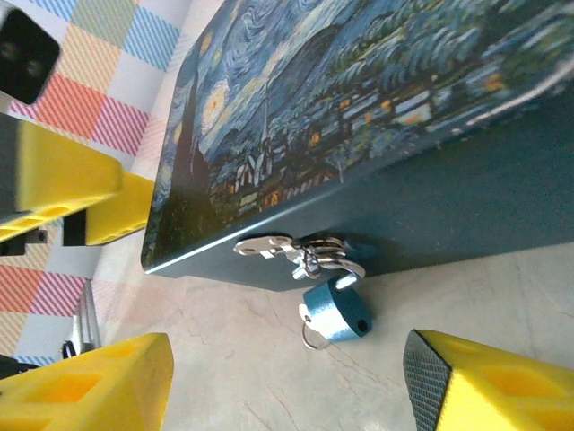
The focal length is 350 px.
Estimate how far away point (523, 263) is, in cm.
10.7
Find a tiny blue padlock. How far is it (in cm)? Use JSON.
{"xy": [339, 316], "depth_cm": 13.0}
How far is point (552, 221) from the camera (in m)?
0.085
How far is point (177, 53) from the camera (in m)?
0.612
